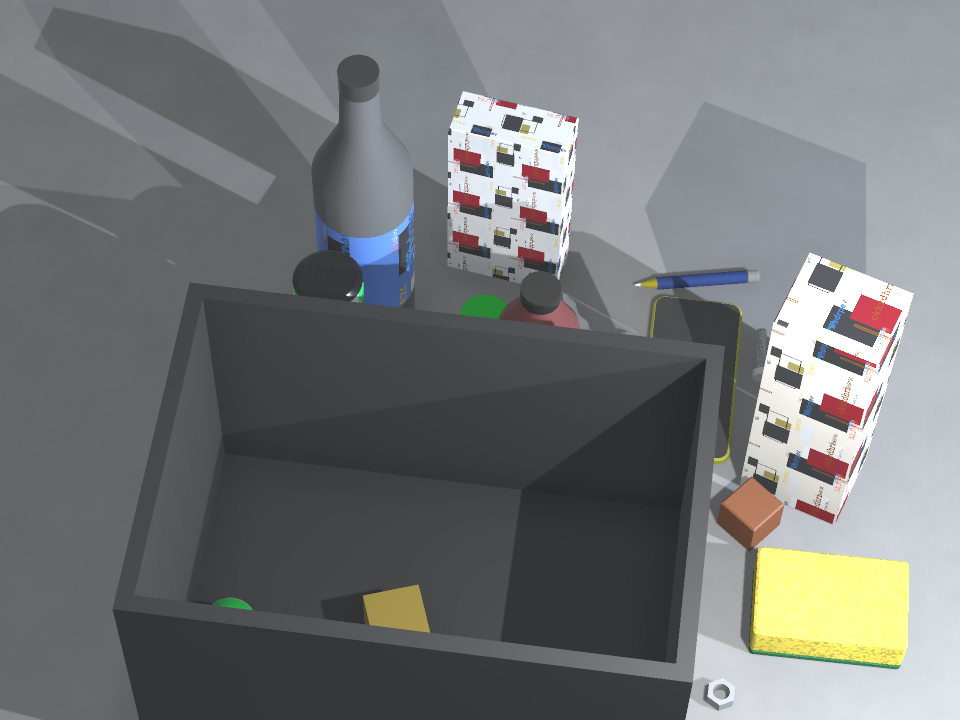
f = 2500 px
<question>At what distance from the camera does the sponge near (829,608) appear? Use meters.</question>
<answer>~1.84 m</answer>
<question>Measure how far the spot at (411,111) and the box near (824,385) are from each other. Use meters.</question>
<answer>~0.52 m</answer>
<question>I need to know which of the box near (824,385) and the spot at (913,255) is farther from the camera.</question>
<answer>the spot at (913,255)</answer>
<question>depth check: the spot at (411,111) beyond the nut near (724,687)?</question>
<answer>yes</answer>
